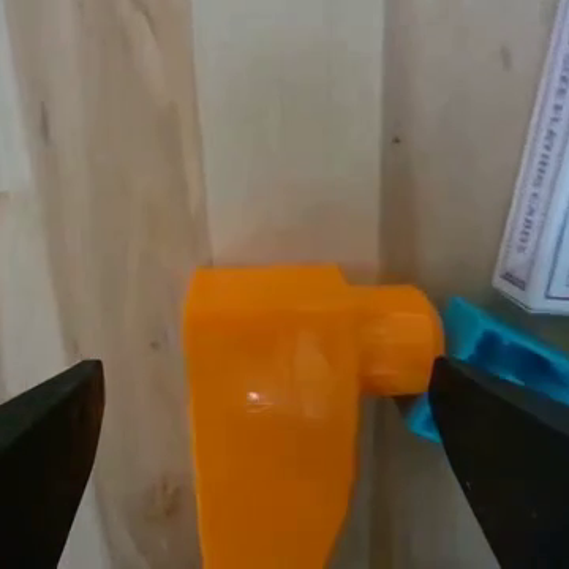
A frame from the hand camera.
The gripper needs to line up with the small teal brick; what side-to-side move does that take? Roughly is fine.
right by 50 millimeters
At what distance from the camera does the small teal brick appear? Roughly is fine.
around 118 millimeters
